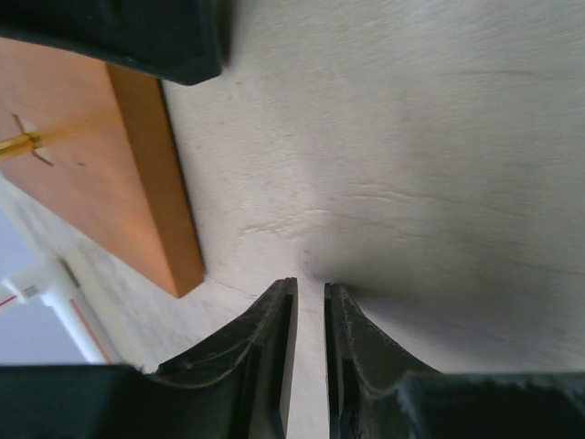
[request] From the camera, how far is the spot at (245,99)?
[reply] 5.1 in
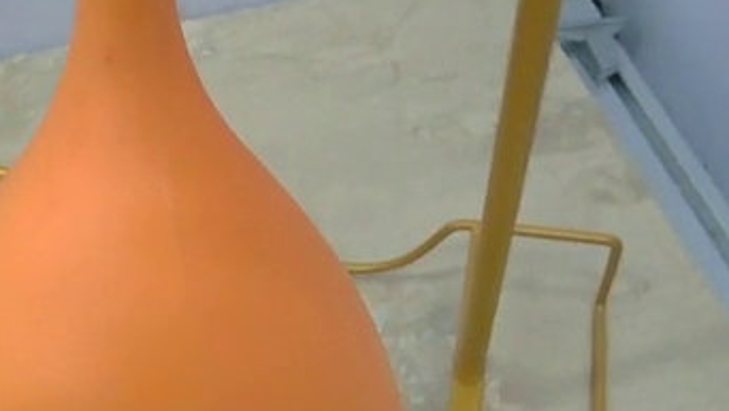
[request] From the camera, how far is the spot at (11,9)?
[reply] 21.5 in
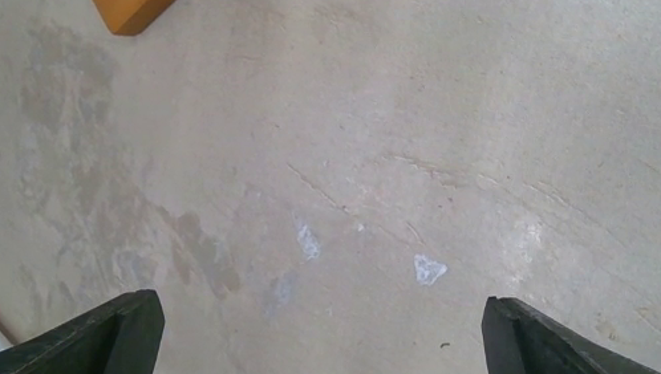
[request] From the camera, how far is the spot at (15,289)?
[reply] 17.7 in
